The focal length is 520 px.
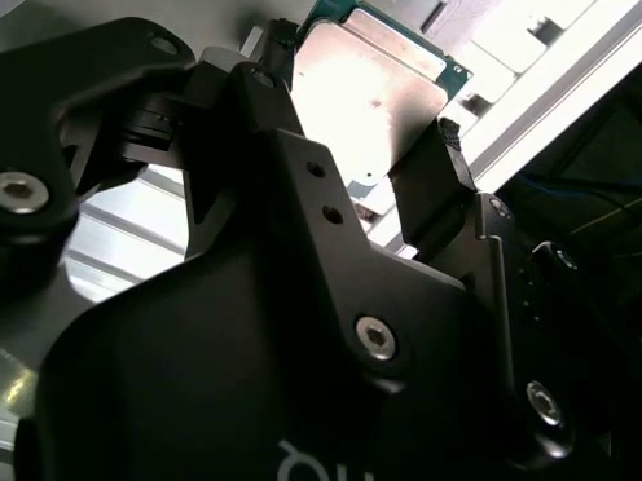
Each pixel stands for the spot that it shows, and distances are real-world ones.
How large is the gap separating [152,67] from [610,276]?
1.633m

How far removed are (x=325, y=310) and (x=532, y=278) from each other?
0.057 metres

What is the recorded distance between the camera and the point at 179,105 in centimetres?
10.9

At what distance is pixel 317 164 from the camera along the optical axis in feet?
0.309

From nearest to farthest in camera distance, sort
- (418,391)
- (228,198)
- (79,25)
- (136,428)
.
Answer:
(136,428) → (418,391) → (228,198) → (79,25)

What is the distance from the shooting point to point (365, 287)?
77mm

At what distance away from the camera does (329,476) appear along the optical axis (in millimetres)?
63

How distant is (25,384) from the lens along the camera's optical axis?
0.062m

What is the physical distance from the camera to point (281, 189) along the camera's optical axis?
0.281ft

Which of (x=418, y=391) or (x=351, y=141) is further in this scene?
(x=351, y=141)

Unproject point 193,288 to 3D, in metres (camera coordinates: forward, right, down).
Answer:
(0.072, -0.018, 0.007)

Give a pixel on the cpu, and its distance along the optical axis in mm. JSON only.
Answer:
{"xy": [378, 96], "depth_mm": 152}

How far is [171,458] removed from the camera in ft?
0.184

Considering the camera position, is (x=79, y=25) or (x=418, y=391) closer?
(x=418, y=391)

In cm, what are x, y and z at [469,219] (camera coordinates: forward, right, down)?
(12.7, 3.7, -0.5)

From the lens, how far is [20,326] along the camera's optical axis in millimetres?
64

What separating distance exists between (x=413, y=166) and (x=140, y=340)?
11.8 cm

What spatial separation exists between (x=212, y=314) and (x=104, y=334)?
15mm
